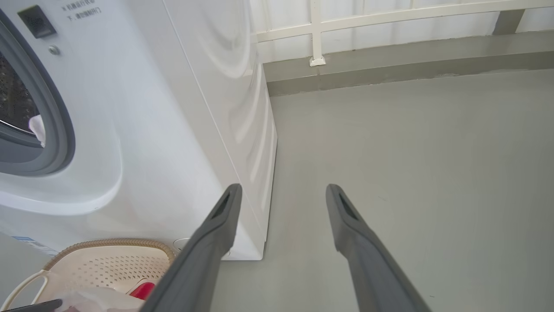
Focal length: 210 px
Query: From where the camera stands, is point (247, 109) or the white railing seen at (316, 39) closer?
Result: point (247, 109)
Query: Which sits in front relative to the camera, point (114, 119) or point (177, 225)?
Result: point (114, 119)
Query: From where this photo was taken, how far away is point (180, 89), in millimeters?
Result: 198
Query: Compute the depth of point (397, 114) in camera coordinates. (in millimeters)
Result: 770
Query: Point (281, 122) or point (89, 95), which one's closer?
Result: point (89, 95)
Query: how far apart the white railing seen at (316, 39) and point (281, 122)
(in millimeters)
Result: 460
